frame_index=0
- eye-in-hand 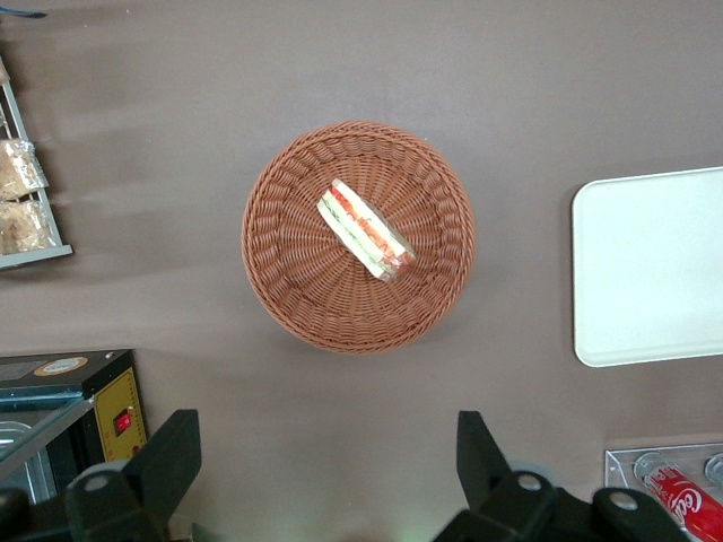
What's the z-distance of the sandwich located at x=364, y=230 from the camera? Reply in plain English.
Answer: 50.1 cm from the camera.
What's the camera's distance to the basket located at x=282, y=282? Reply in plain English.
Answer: Roughly 59.3 cm from the viewpoint.
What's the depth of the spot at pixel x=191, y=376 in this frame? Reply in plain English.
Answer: 64.6 cm, roughly.
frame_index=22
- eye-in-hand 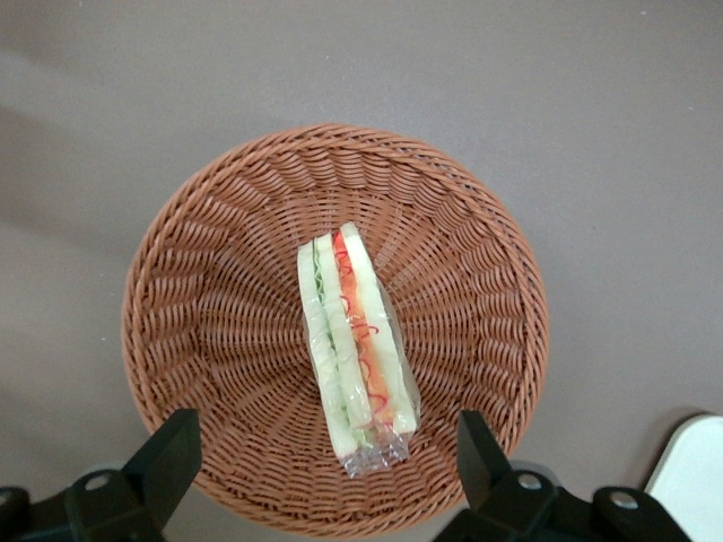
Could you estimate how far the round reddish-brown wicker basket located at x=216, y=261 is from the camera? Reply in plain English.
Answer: Depth: 33.5 cm.
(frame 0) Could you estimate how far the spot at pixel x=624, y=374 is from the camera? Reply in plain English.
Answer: The depth is 63.9 cm.
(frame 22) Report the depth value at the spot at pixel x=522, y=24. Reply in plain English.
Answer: Looks like 31.9 cm.
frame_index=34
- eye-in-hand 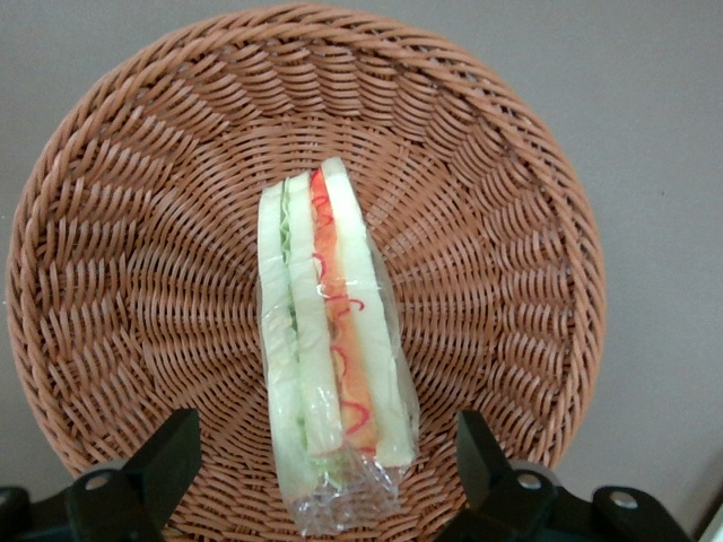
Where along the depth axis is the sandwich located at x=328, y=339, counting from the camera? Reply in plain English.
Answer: It's roughly 16.0 cm from the lens.
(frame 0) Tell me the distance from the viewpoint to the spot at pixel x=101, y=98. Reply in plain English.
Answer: Close to 56.9 cm.
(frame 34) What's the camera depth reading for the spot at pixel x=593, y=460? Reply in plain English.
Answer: 28.2 cm.
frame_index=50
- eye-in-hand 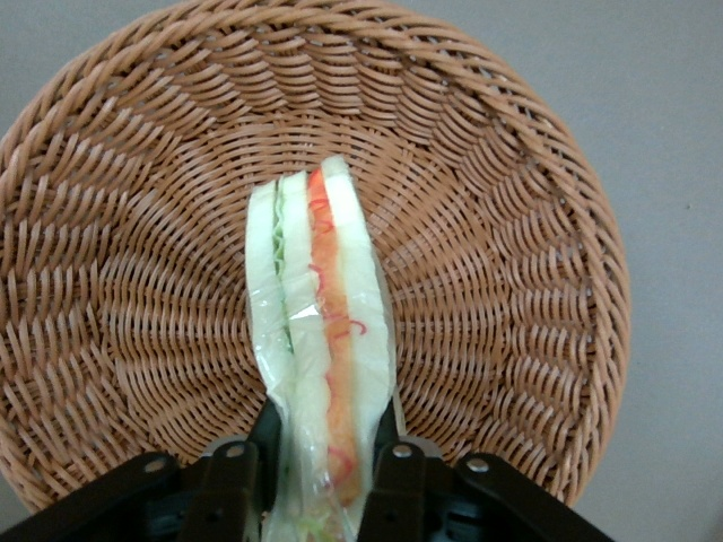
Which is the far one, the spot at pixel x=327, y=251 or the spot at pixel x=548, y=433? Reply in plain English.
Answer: Farther: the spot at pixel x=548, y=433
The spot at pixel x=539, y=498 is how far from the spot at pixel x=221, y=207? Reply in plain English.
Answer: Roughly 18.8 cm in a straight line.
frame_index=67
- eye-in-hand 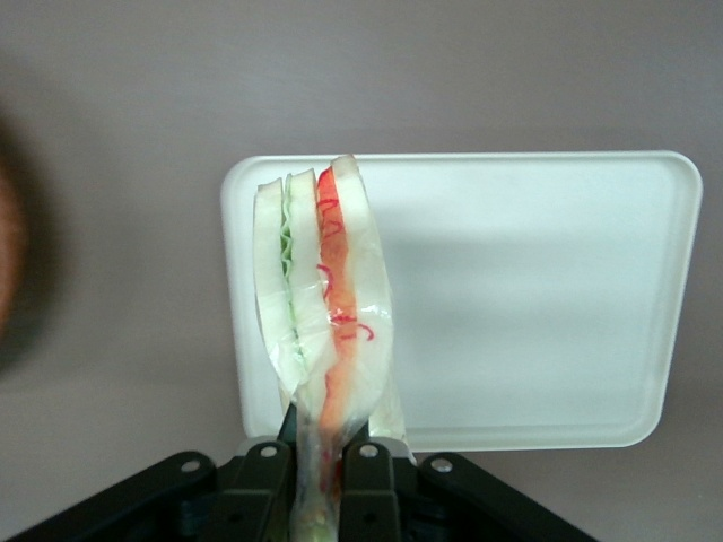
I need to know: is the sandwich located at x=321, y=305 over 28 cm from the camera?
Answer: no
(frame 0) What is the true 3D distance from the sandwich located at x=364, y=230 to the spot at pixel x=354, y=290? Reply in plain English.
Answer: Roughly 12.7 cm.
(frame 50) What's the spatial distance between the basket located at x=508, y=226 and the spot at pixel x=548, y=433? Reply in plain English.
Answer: Looks like 10.0 cm.
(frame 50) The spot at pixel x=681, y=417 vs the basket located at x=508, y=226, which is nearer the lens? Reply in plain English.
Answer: The basket located at x=508, y=226 is nearer.
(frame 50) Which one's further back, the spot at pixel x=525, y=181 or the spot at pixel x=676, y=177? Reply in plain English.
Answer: That would be the spot at pixel x=676, y=177.
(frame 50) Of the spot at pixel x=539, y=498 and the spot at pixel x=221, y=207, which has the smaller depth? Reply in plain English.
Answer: Pretty sure it's the spot at pixel x=539, y=498.
